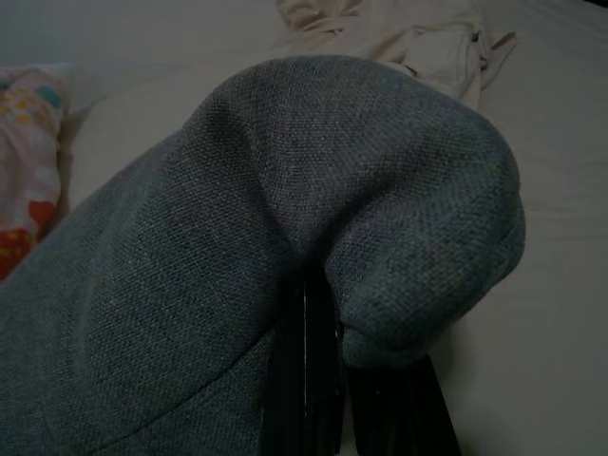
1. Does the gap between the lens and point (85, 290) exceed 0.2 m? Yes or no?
No
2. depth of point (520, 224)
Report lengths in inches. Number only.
2.6
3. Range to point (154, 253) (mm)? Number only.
89
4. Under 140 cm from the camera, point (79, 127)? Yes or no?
Yes
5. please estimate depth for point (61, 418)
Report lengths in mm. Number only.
94
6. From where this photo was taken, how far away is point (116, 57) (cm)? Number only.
85.0
